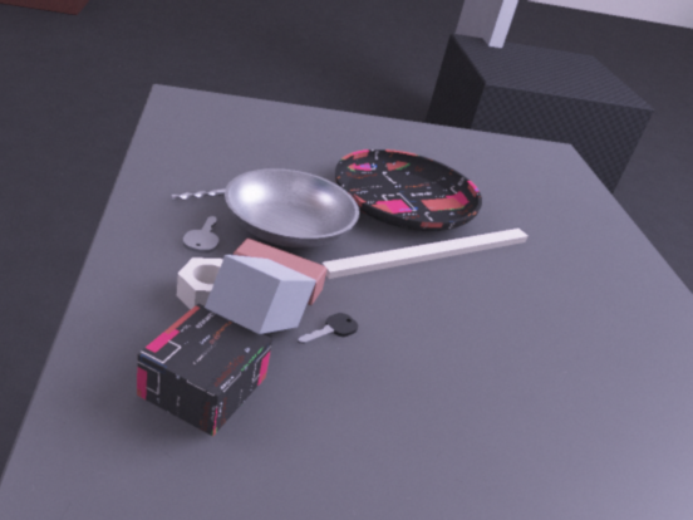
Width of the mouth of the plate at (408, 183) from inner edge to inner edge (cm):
13.6
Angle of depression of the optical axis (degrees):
32
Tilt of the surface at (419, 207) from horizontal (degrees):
0
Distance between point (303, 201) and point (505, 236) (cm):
18.8
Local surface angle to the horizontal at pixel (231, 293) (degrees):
60
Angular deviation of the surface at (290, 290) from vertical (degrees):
0
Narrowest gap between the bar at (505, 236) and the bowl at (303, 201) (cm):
1.5
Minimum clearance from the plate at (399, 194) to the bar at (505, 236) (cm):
1.2
